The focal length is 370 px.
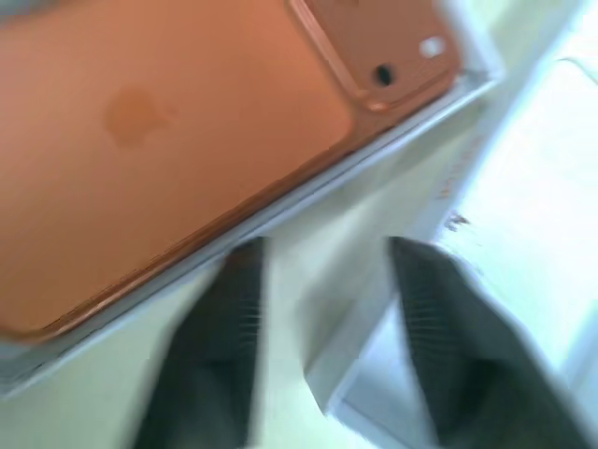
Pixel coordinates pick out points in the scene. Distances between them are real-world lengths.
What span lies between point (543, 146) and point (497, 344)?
0.122m

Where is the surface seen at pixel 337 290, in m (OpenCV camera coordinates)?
(0.016, 0.024, 0.133)

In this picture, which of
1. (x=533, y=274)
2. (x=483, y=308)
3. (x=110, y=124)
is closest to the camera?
(x=483, y=308)

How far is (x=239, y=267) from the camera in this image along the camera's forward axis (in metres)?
0.081

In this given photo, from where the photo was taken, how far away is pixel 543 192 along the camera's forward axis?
0.488 feet

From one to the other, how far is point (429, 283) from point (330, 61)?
77mm

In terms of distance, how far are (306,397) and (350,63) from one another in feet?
0.363

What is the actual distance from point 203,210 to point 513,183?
4.74 inches

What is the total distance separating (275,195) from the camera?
11.2 cm

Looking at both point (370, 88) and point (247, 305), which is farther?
point (370, 88)

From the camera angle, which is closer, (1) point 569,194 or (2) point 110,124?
(2) point 110,124

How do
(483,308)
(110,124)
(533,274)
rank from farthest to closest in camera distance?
(533,274), (110,124), (483,308)

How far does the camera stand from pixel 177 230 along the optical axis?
4.20 inches

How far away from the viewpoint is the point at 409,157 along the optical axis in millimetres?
142

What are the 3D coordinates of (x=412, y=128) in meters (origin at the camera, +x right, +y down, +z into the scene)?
(0.039, -0.032, 0.123)

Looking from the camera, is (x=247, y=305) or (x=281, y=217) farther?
(x=281, y=217)

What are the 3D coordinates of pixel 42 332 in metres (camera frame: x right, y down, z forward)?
(-0.069, 0.030, 0.100)

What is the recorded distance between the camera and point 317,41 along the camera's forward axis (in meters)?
0.115

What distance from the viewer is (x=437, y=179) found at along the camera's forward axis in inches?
5.64

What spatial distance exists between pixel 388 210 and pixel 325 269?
3.3 cm

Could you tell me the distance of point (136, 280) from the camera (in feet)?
0.343

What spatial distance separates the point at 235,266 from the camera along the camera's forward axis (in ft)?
0.266

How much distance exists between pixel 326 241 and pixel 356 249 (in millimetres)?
12
